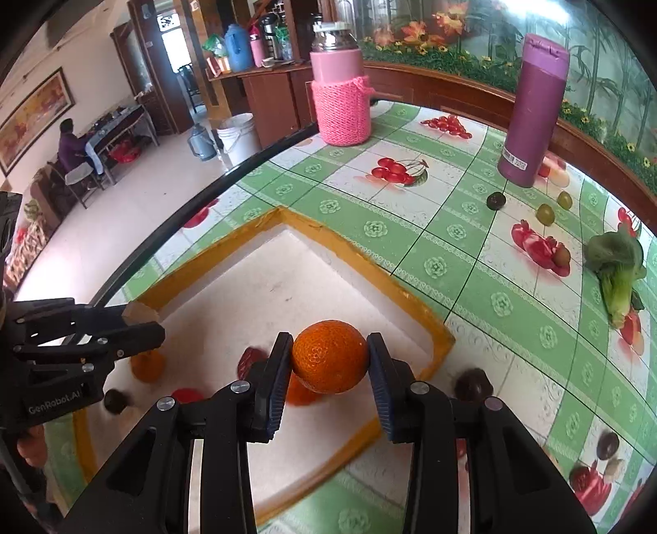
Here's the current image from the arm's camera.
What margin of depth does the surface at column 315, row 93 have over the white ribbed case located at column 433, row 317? I can't spot any white ribbed case.
Locate an orange and estimate the distance from the camera (inches). column 330, row 357, 4.0 inches
